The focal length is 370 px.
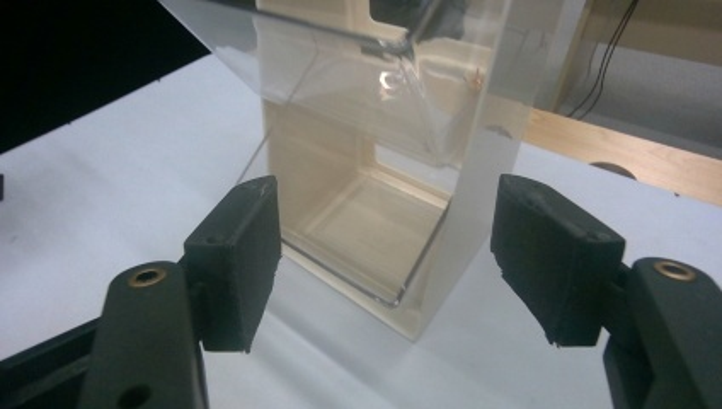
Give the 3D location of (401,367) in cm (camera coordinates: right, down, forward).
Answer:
(2.6, 10.3, 23.3)

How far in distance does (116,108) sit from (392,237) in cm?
41.0

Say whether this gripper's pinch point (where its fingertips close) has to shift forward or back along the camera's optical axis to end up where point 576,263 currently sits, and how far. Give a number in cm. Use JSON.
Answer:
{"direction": "back", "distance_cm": 4.1}

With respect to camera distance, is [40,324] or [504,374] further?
[40,324]

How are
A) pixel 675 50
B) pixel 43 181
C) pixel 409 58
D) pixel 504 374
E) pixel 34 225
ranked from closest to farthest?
pixel 409 58 < pixel 504 374 < pixel 34 225 < pixel 43 181 < pixel 675 50

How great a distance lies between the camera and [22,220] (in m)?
0.341

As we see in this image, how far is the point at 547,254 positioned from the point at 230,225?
0.222 feet

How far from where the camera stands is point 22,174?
38.8 cm

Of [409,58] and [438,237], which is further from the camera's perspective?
[438,237]

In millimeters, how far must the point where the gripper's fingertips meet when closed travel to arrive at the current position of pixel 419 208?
213

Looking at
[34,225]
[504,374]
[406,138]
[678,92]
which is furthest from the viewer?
[678,92]

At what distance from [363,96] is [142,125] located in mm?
408

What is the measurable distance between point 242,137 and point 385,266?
23.4 cm

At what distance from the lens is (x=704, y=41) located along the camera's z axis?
1.183 metres

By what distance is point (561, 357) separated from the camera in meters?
0.232

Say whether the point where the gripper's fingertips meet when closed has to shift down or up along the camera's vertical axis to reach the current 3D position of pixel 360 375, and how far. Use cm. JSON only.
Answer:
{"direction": "down", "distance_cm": 10.1}

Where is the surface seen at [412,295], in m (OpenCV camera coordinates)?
(0.034, 0.059, 0.237)

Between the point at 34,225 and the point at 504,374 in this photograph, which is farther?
the point at 34,225

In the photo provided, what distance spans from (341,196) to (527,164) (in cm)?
18.2

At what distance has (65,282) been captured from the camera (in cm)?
29.1

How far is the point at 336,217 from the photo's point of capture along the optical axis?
31.8 cm

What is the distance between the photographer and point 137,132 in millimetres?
431

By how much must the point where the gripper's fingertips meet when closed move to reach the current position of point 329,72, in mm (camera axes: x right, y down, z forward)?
(-20, -52, 17)

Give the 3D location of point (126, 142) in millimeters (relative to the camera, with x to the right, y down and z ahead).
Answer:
(-265, -70, 418)

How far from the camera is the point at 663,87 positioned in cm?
174.4

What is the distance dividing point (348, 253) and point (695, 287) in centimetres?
24.0

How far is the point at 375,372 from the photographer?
0.232 metres
